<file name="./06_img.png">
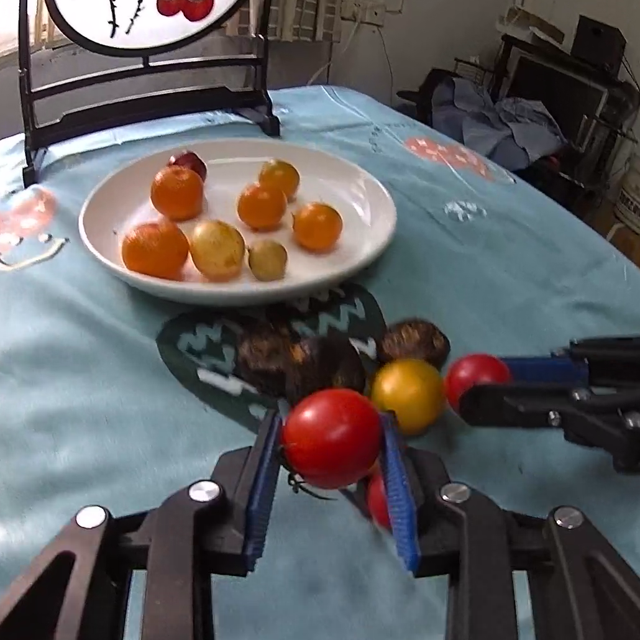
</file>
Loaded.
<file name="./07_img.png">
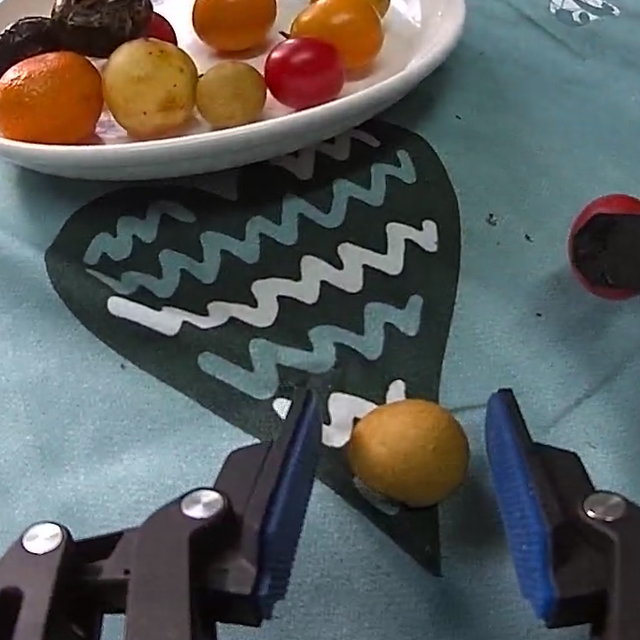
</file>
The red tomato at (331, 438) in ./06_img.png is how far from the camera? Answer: 4.0 in
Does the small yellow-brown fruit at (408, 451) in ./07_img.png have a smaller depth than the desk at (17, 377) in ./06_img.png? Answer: Yep
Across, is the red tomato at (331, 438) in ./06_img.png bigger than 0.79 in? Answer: Yep
